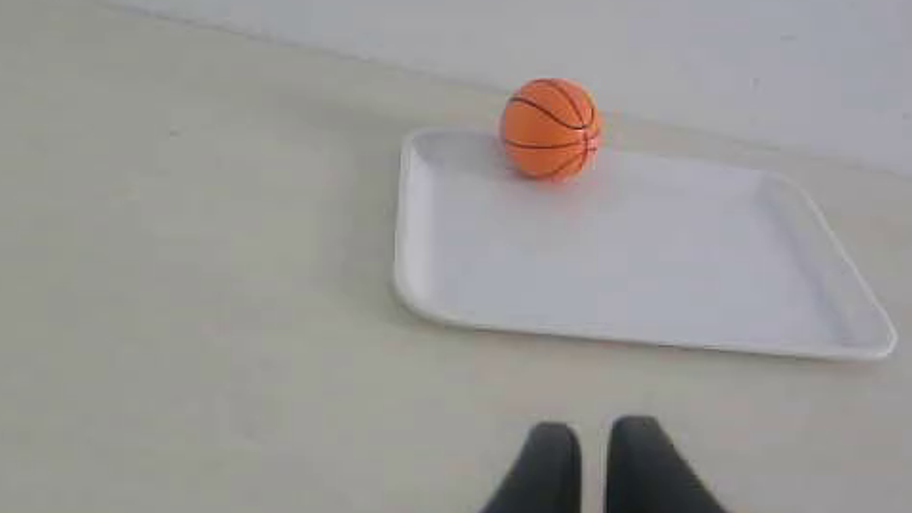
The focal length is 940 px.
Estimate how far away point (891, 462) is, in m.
0.423
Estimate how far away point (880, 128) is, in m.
0.672
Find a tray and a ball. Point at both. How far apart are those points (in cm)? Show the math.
Tray: pixel (655, 256), depth ≈ 52.2 cm
Ball: pixel (550, 126), depth ≈ 53.0 cm
Difference in the image plane ≈ 9.4 cm
Depth difference = 53.0 - 52.2 = 0.8 cm
Distance = √(difference in the image plane² + depth difference²) = √(9.4² + 0.8²) = 9.4 cm
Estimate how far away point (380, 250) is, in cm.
46.9
